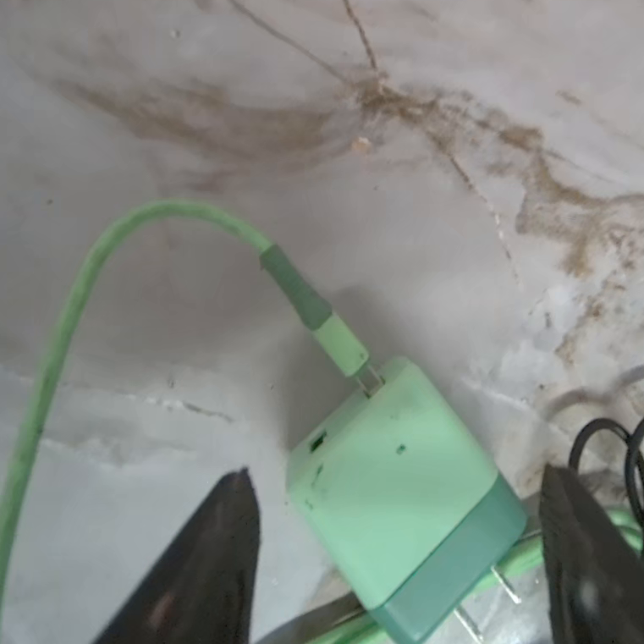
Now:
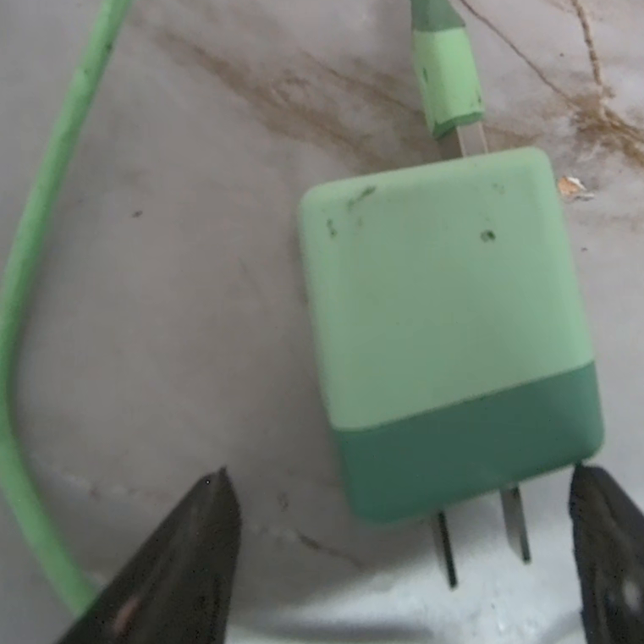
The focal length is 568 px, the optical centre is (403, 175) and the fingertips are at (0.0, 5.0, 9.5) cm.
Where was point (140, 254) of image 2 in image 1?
[54, 228]
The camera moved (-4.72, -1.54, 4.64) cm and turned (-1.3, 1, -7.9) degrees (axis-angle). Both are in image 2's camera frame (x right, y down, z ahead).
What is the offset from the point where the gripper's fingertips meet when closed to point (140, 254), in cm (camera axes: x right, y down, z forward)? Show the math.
Match in image 1: (54, 228)
Lens distortion: small
Corrected for the turn = (54, 228) rotated by (1.3, -1, 7.9) degrees = (37, 166)
Shift in x = 37 - 140 = -103 px
Pixels from centre = 37 - 403 = -366 px
Depth = (focal length × move right - pixels from centre × move ahead) / shift = (568 × (-4.72) - (-366) × 4.64) / (-103) = (-2680.96 - (-1698.24)) / (-103) = -982.72 / (-103) = 9.5 cm
Right of the camera = (x - centre x) × depth / focal length = (140 - 403) × 9.5 / 568 = -4.4 cm
Down from the camera = (y - centre y) × depth / focal length = (254 - 175) × 9.5 / 568 = 1.3 cm
From the fingertips = (right, down, depth) - fingertips = (-4.4, 1.3, 9.5) - (0.0, 5.0, 9.5) = (-4.4, -3.7, 0.0) cm
Would closing now pinch that exact spot? no
